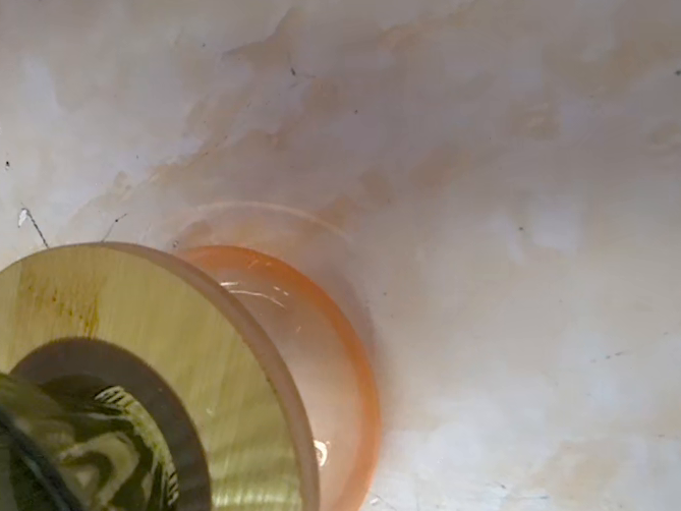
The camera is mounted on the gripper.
(1) Checking: how far is the surface at 191,176 from my camera right now? Measure in metres. No need to be exact. Answer in a sentence.
Solution: The depth at the surface at 191,176 is 0.24 metres.
(2) how far is it the surface at 316,106 to the surface at 191,176
Measure in metres. No need to be exact. Answer in a sentence.
Solution: The real-world distance between the surface at 316,106 and the surface at 191,176 is approximately 0.05 metres.
(3) Tell me how far into the scene the surface at 395,349 sits, measured from the camera. Measure in metres. No need to be exact. Answer in a sentence.
Solution: Relative to the camera, the surface at 395,349 sits at a depth of 0.23 metres.
(4) How far back from the lens is the surface at 679,136? Measure in metres. No need to be exact. Answer in a sentence.
Solution: From the viewpoint of this photo, the surface at 679,136 is 0.21 metres away.
(5) please estimate depth for the surface at 236,49
Measure in metres. No need to be exact. Answer in a sentence.
Solution: From the viewpoint of this photo, the surface at 236,49 is 0.23 metres away.
(6) Where along the depth axis is the surface at 316,106, counting from the camera? Measure in metres. No need to be exact. Answer in a sentence.
Solution: Measured from the camera, the surface at 316,106 is 0.23 metres away.
(7) Estimate the distance from the camera to the surface at 165,172. Measure in metres. No need to be exact. Answer in a sentence.
Solution: The surface at 165,172 sits 0.24 metres from the camera.
